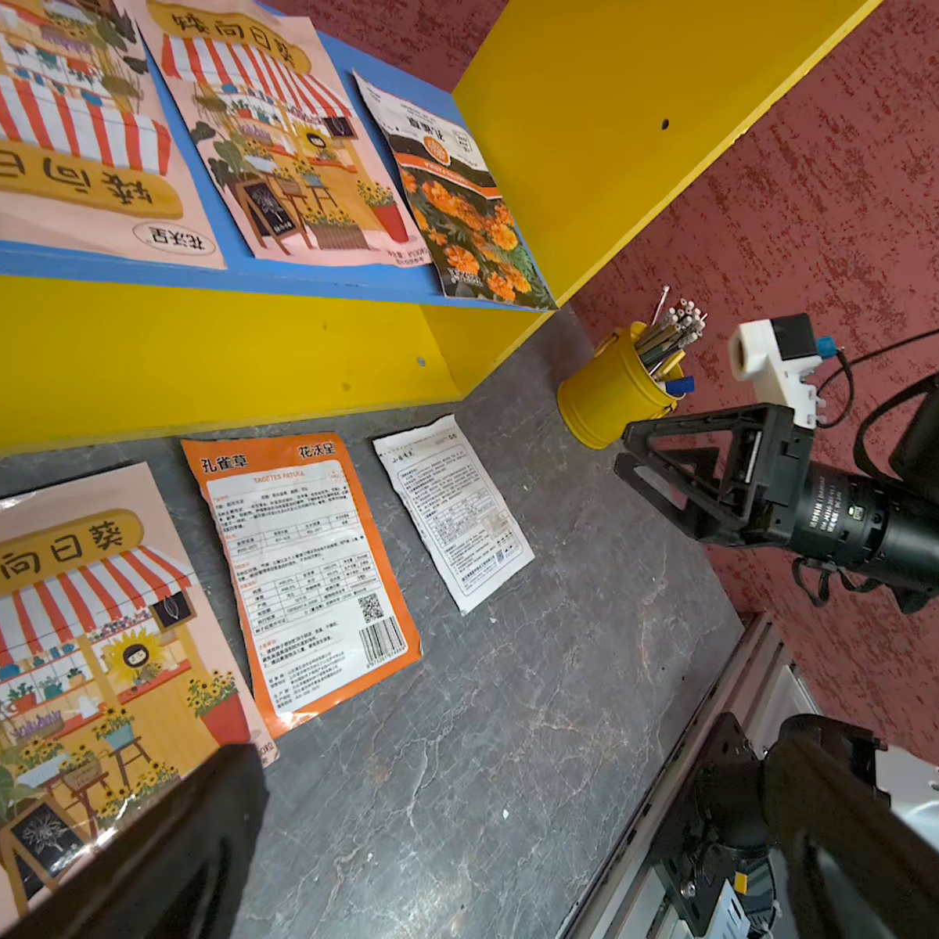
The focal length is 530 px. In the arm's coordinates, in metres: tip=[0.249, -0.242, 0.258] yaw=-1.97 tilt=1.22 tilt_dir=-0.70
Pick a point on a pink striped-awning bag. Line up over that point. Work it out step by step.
Pink striped-awning bag: pixel (52, 651)
Where the gripper would land: (178, 841)
Error right in the image ≈ -0.078 m
Error up in the image ≈ 0.067 m
Image right, in the arm's axes = (cos(yaw), sin(yaw)) = (cos(-1.97), sin(-1.97)) = (-0.389, -0.921)
Image up, in the arm's axes = (-sin(yaw), cos(yaw)) = (0.921, -0.389)
Move = error right · image right + error up · image up = -0.078 · (-0.389, -0.921) + 0.067 · (0.921, -0.389) = (0.092, 0.046) m
Goal = tip + move = (0.249, -0.242) + (0.092, 0.046) = (0.341, -0.196) m
Distance to move = √(0.092² + 0.046²) = 0.103 m
Lined up to begin with (within 0.02 m)? 0.103 ≥ 0.02, so no
